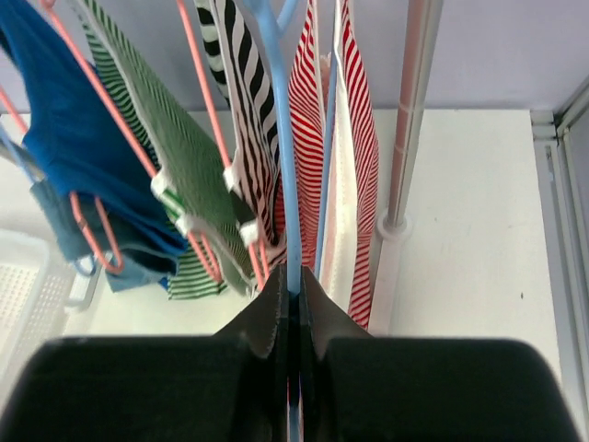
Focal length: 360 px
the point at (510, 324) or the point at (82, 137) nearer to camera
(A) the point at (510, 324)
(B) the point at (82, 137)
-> (B)
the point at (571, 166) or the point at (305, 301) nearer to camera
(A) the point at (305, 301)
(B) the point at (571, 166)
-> (A)
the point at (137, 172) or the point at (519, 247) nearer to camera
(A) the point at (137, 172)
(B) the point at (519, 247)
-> (A)
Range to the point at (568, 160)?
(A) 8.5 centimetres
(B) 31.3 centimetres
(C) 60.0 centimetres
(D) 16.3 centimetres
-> (C)
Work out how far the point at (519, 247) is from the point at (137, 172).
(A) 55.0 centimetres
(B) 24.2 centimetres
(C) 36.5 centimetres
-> (A)
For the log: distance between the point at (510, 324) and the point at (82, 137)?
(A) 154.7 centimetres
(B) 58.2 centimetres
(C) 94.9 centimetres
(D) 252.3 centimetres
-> (B)
